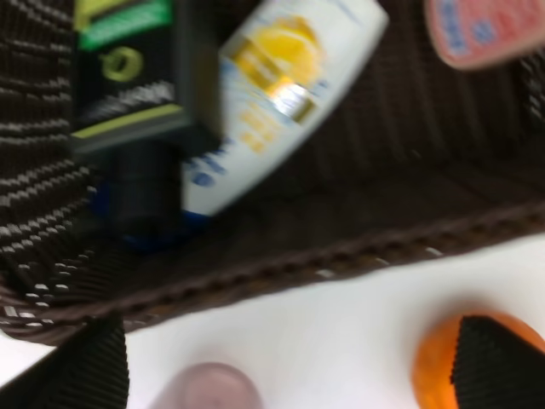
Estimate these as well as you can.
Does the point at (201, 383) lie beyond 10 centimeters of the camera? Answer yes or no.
yes
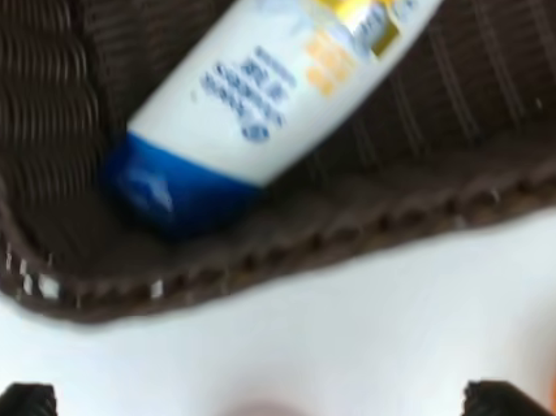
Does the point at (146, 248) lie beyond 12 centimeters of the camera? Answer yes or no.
yes
